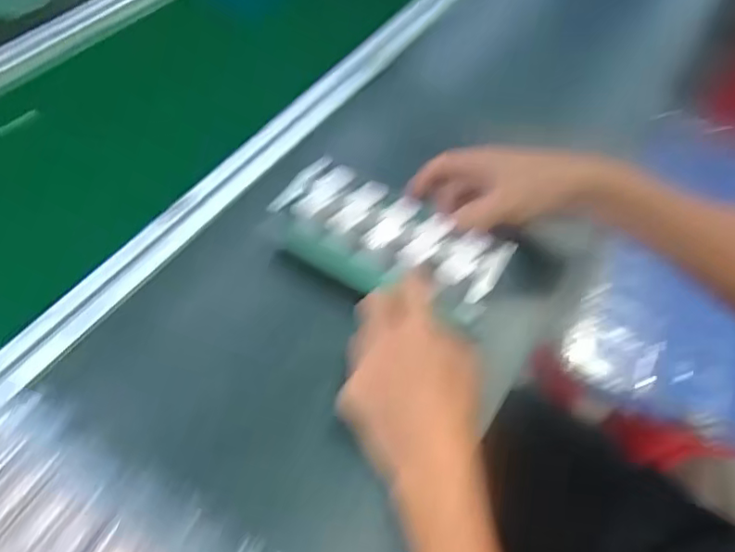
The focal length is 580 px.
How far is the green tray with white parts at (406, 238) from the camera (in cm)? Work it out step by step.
Edge pixels: (277, 195), (491, 291)
Actual size ≈ 19.0 cm
Size in pixels = √((491 - 277)² + (291 - 195)²) = 235 px
Depth = focal length × actual size / size in pixels = 580 × 19.0 / 235 = 46.9 cm
